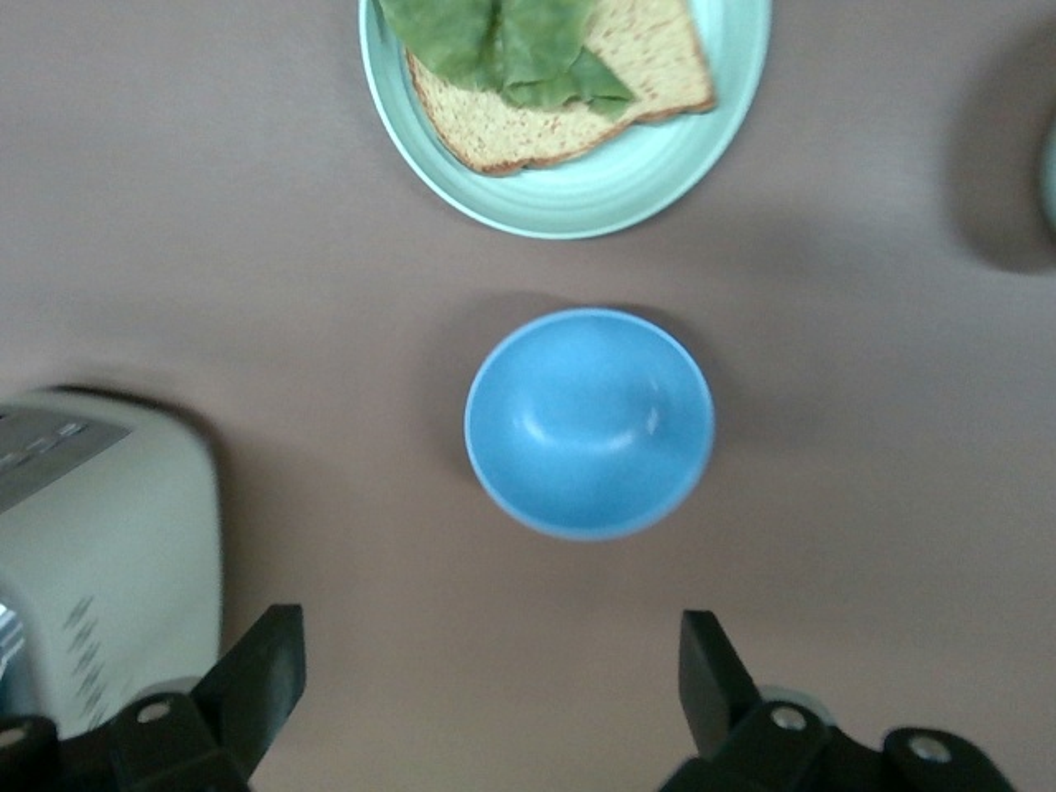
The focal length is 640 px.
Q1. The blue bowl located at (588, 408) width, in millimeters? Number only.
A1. 138

